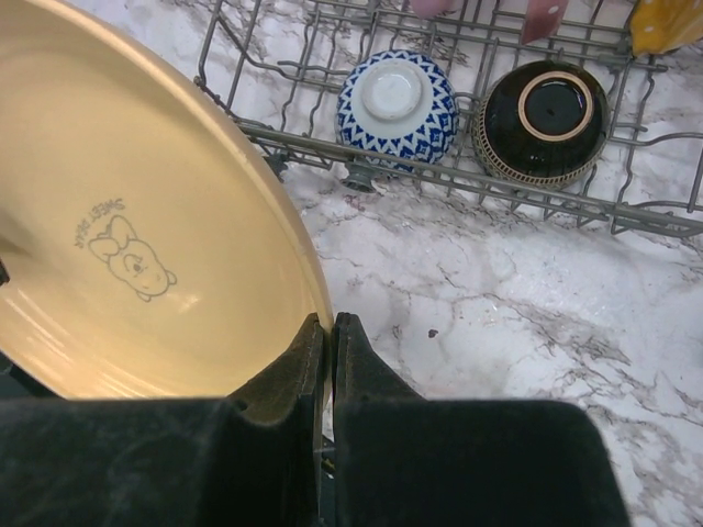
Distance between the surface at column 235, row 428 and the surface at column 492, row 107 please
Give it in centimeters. About 36.5 centimeters apart.
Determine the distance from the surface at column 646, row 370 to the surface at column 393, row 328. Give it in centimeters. That's roughly 22.2 centimeters.
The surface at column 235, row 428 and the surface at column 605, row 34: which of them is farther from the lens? The surface at column 605, row 34.
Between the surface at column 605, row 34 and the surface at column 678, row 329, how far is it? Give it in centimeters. ~27.2 centimeters
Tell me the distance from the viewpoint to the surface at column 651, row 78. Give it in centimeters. Roughly 37.4 centimeters from the viewpoint.
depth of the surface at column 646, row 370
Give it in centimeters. It's roughly 36.9 centimeters from the lens.
